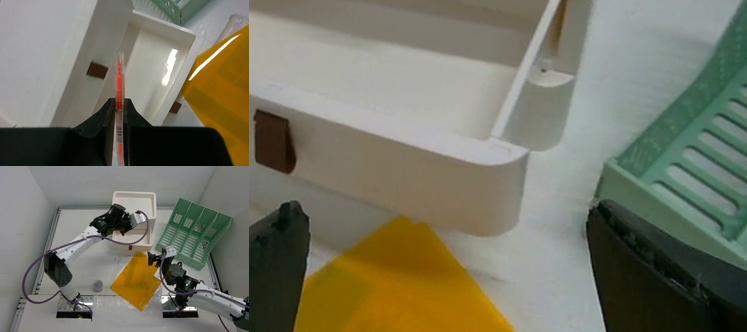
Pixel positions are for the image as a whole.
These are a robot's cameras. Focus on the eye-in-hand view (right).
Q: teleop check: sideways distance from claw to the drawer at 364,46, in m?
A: 0.059m left.
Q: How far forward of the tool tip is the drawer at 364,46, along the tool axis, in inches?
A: The drawer at 364,46 is 8.8in ahead.
